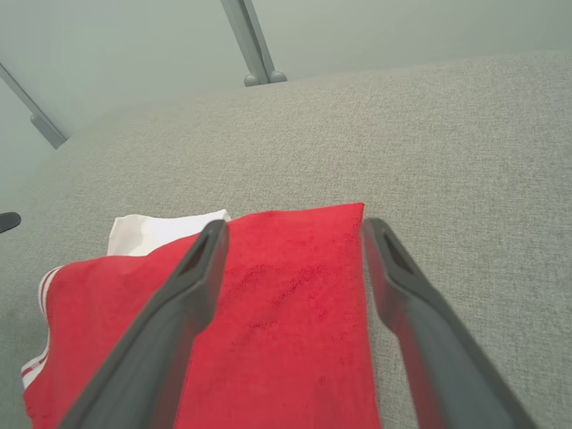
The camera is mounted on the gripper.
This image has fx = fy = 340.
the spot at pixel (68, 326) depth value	9.0 inches
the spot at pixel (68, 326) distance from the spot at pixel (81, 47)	38.9 inches
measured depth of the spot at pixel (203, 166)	14.0 inches
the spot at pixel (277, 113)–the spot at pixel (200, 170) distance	4.4 inches
